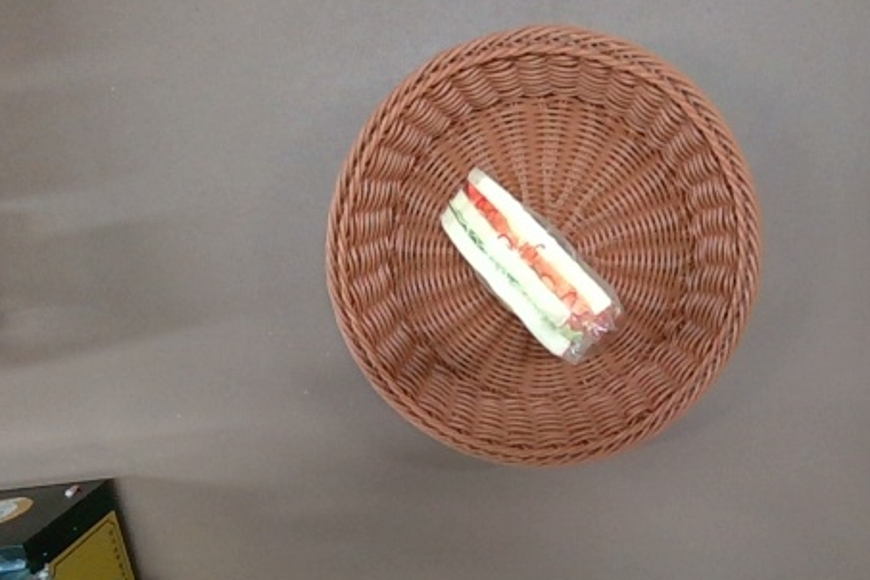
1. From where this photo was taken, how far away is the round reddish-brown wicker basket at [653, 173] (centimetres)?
About 52.6 cm.
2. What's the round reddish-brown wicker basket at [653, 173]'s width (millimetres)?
288 mm or so.
